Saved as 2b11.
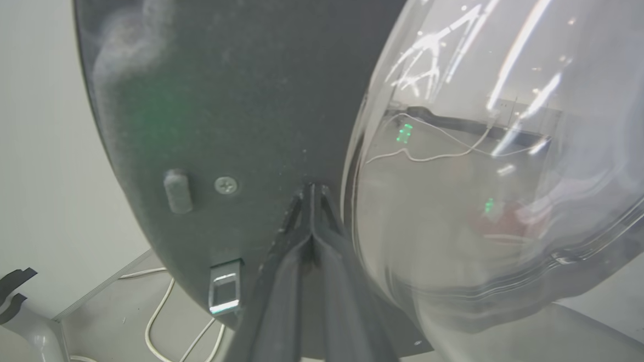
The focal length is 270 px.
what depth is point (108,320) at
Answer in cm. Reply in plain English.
Maybe 64 centimeters.
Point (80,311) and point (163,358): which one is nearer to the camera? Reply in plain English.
Going with point (163,358).
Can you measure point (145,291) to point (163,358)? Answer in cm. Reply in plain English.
~20 centimeters
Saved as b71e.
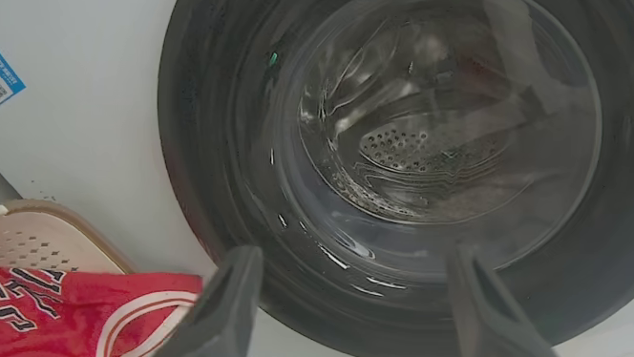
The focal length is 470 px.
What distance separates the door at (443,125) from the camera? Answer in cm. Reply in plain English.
The depth is 47 centimeters.
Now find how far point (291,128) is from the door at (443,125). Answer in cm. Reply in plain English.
It's about 15 centimeters.
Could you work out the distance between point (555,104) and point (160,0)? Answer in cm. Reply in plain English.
That's roughly 36 centimeters.
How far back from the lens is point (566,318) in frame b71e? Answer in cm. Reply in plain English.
I'd say 44 centimeters.
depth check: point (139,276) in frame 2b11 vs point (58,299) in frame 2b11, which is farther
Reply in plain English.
Point (139,276) in frame 2b11.
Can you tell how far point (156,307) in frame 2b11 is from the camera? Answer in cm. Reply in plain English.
It's about 66 centimeters away.
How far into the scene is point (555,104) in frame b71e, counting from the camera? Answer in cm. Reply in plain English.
Maybe 41 centimeters.
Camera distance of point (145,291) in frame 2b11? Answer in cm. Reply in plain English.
70 centimeters or so.
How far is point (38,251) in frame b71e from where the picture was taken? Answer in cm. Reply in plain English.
51 centimeters or so.
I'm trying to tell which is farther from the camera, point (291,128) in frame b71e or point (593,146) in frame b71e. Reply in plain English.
Point (291,128) in frame b71e.
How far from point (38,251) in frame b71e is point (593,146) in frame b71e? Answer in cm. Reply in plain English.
My estimate is 55 centimeters.
